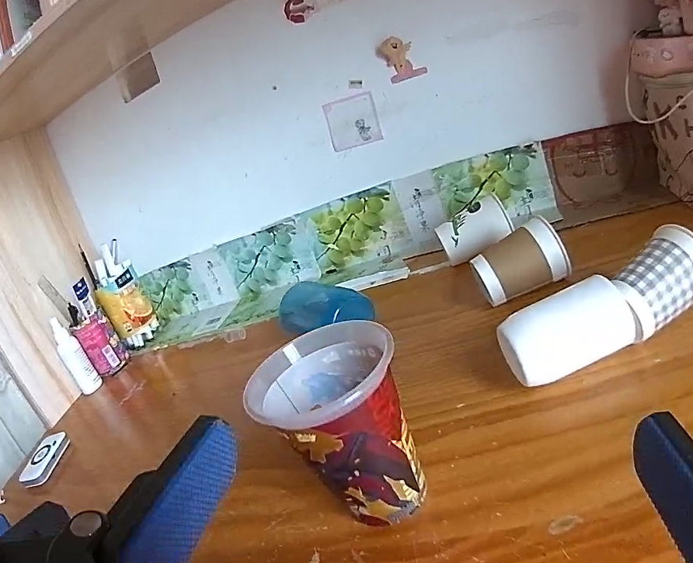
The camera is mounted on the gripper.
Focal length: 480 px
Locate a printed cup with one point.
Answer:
(345,429)
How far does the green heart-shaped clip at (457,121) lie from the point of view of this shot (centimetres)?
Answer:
not in this picture
